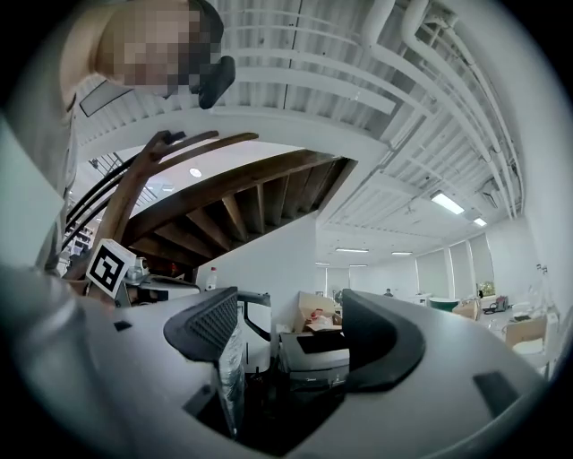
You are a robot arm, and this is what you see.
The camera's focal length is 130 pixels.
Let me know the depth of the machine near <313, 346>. around 70.1 cm
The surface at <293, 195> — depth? around 157.0 cm
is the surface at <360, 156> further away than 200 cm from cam no
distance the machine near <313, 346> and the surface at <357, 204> around 225.9 cm
